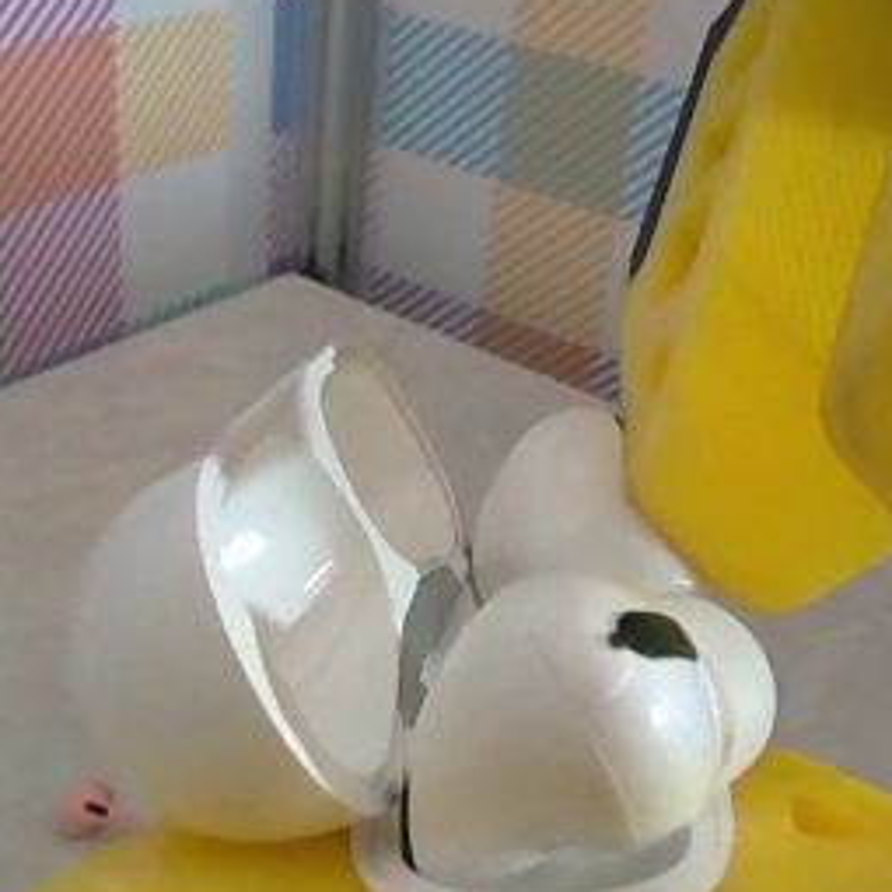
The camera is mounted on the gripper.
Moving the earbud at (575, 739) horizontally to reach the lid: right or left?
left

Hey, can you tell me if the earbud is narrower than 3 centimetres?
yes

